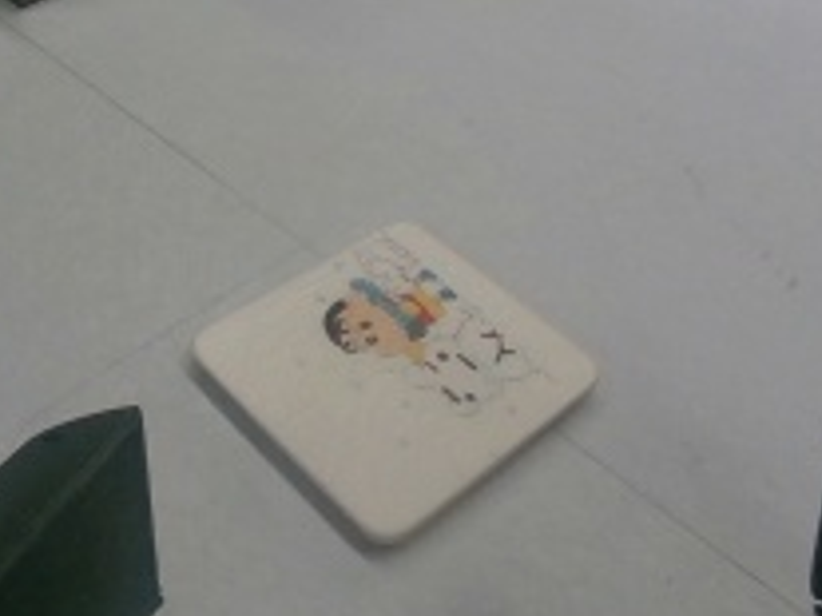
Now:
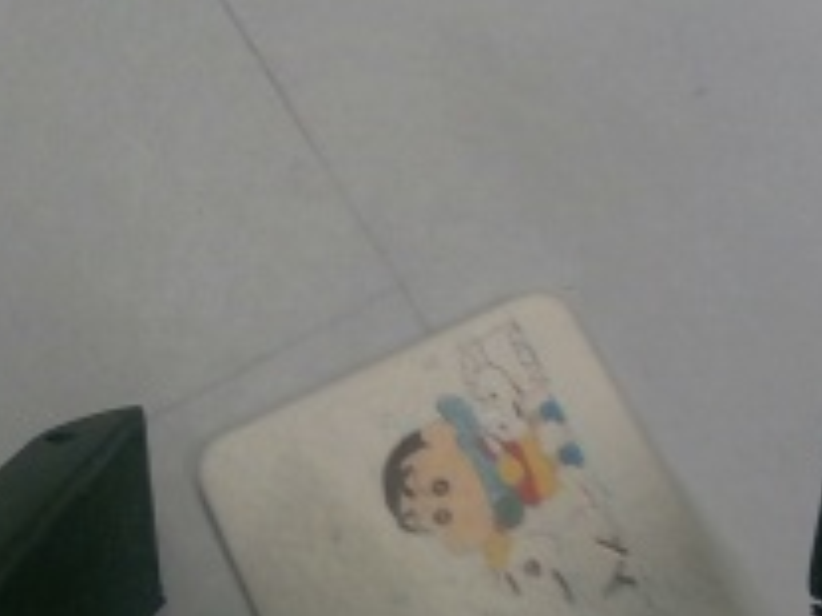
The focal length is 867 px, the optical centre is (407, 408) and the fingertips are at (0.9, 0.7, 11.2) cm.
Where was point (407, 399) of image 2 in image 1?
[328, 285]
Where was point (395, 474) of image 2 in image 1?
[332, 324]
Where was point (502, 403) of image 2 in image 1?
[393, 276]
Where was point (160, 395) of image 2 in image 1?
[152, 329]
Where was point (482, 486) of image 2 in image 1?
[394, 320]
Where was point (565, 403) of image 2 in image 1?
[435, 269]
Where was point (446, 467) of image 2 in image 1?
[365, 314]
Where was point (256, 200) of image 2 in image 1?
[194, 217]
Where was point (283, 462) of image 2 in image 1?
[252, 331]
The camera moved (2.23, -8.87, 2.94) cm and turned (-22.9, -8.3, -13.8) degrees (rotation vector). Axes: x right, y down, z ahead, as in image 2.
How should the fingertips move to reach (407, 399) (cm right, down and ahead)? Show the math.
Same point in image 1: (328, 285)
Lens distortion: small
Corrected for the turn = (328, 285) rotated by (22.9, 8.3, 13.8) degrees = (535, -112)
Shift in y = -112 - 399 = -511 px
Pixels from centre = -112 - 408 = -520 px
Depth = (focal length * move down - pixels from centre * move ahead) / shift = (867 * (-8.87) - (-520) * 2.94) / (-511) = (-7690.29 - (-1528.8)) / (-511) = -6161.49 / (-511) = 12.1 cm
Right of the camera = (x - centre x) * depth / focal length = (407 - 407) * 12.1 / 867 = 0.0 cm
Down from the camera = (y - centre y) * depth / focal length = (399 - 408) * 12.1 / 867 = -0.1 cm
From the fingertips = (right, down, depth) - fingertips = (0.0, -0.1, 12.1) - (0.9, 0.7, 11.2) = (-0.9, -0.8, 0.9) cm
If I closed now, would that point be between the fingertips? maybe
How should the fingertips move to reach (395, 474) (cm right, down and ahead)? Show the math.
Same point in image 1: (332, 324)
Lens distortion: small
Corrected for the turn = (332, 324) rotated by (22.9, 8.3, 13.8) degrees = (528, -61)
Shift in y = -61 - 474 = -535 px
Pixels from centre = -61 - 408 = -469 px
Depth = (focal length * move down - pixels from centre * move ahead) / shift = (867 * (-8.87) - (-469) * 2.94) / (-535) = (-7690.29 - (-1378.86)) / (-535) = -6311.43 / (-535) = 11.8 cm
Right of the camera = (x - centre x) * depth / focal length = (395 - 407) * 11.8 / 867 = -0.2 cm
Down from the camera = (y - centre y) * depth / focal length = (474 - 408) * 11.8 / 867 = 0.9 cm
From the fingertips = (right, down, depth) - fingertips = (-0.2, 0.9, 11.8) - (0.9, 0.7, 11.2) = (-1.1, 0.2, 0.6) cm
If I closed now, would that point be between the fingertips? yes
